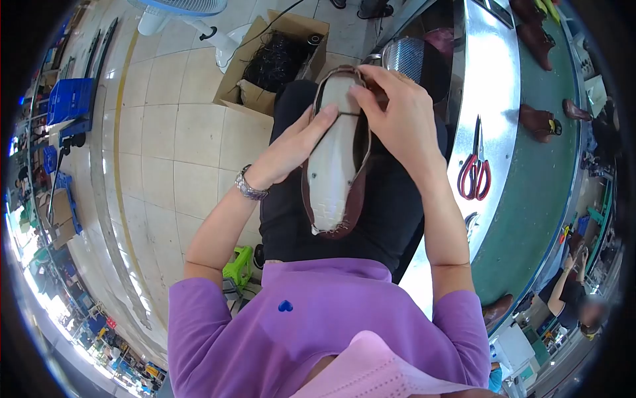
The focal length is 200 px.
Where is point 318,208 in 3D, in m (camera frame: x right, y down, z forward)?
(0.000, 0.010, 0.283)

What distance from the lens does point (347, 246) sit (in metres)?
0.426

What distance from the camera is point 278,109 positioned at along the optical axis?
370mm

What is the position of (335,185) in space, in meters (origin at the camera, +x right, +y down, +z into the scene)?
(0.022, -0.021, 0.263)

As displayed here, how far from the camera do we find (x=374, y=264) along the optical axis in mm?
395

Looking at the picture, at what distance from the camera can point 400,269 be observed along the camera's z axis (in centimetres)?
47.5

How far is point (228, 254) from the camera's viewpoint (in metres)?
0.304

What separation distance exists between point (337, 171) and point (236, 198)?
14.1cm

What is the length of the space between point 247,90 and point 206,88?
0.508 m

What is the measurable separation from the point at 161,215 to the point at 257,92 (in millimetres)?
1267

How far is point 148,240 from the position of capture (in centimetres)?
138.1

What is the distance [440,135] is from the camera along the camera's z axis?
0.369 m

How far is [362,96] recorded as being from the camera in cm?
20.4

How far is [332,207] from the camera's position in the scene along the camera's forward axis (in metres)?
0.280

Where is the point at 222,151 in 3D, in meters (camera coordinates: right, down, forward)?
(-0.585, -0.300, 1.116)
